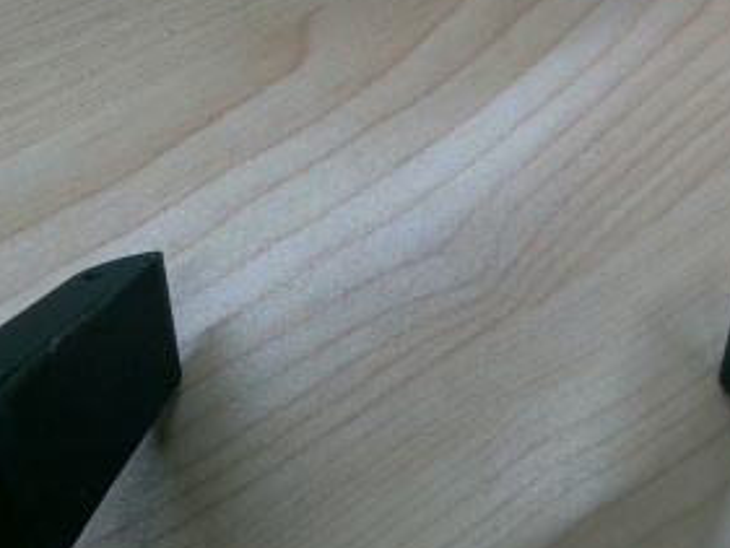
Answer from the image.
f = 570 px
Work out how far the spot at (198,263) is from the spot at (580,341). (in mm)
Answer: 85
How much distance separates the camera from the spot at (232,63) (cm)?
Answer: 14.7
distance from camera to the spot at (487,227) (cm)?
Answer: 13.0
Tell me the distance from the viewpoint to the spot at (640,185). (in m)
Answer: 0.132
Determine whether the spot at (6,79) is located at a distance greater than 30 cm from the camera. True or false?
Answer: False.
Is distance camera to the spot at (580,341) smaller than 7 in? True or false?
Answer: True.
